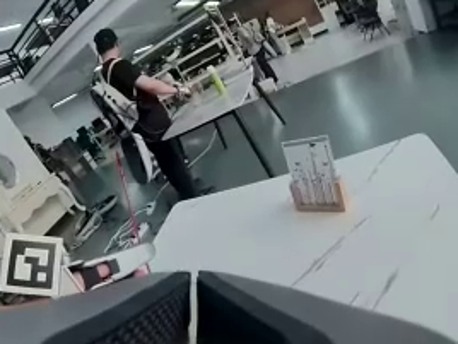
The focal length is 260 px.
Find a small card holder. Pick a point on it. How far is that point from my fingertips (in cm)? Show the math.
Where the fingertips would meet: pixel (184, 270), depth: about 10.7 cm
Small card holder: pixel (313, 175), depth: about 46.3 cm
Ahead = object depth - fingertip depth = 46.3 - 10.7 = 35.6 cm
Right of the fingertips: about 22.1 cm
Down from the fingertips: about -0.2 cm
Total distance = sqrt(ahead^2 + right^2 + down^2) = sqrt(35.6^2 + 22.1^2 + (-0.2)^2) = 41.9 cm
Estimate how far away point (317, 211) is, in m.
0.471
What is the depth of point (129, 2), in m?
3.687
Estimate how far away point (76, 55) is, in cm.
450.8
